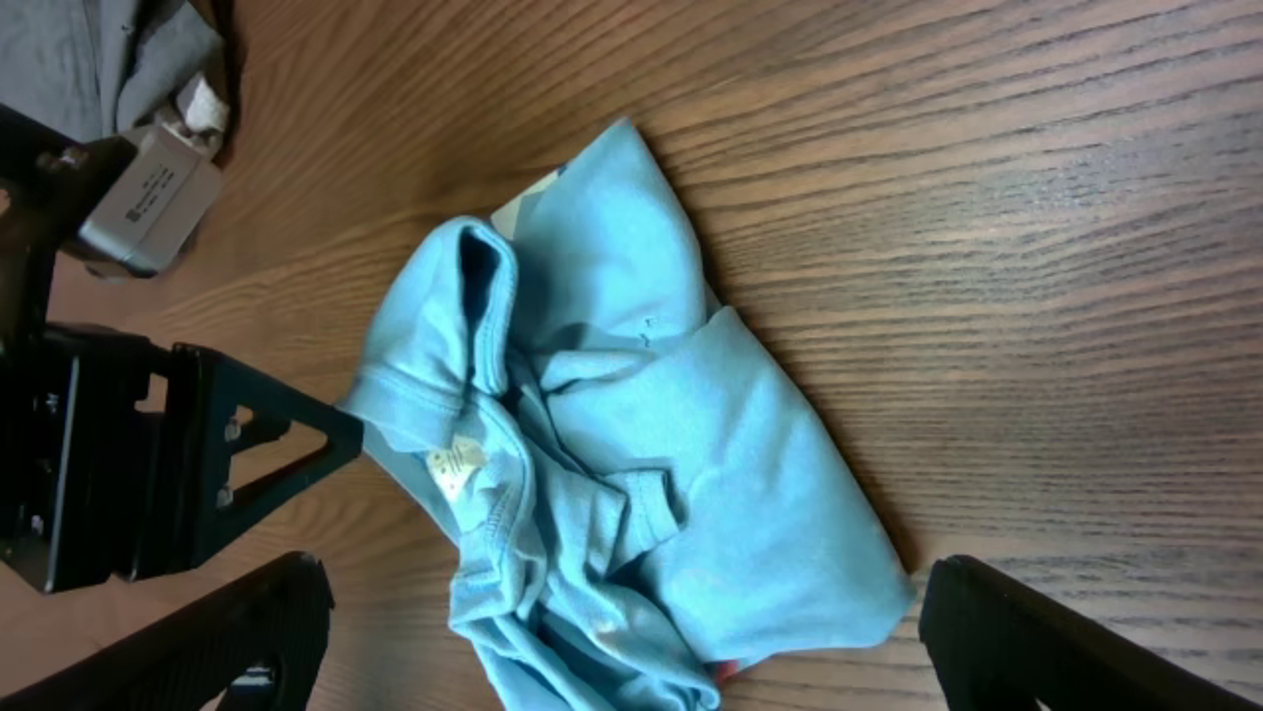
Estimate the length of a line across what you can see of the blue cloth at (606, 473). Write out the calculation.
True size ≈ 18.2 cm
Edge pixels: (459, 220), (715, 660)
Apparent size = √((715 - 459)² + (660 - 220)²) = 509 px
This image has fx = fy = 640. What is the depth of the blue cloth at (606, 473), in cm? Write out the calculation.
Distance from the camera = focal length · true size / apparent size = 640 · 18.2 / 509 = 22.9 cm
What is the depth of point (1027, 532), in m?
0.191
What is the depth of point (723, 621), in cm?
21.9
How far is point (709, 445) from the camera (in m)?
0.214
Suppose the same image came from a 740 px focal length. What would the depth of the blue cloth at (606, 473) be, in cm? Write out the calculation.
Distance from the camera = focal length · true size / apparent size = 740 · 18.2 / 509 = 26.5 cm
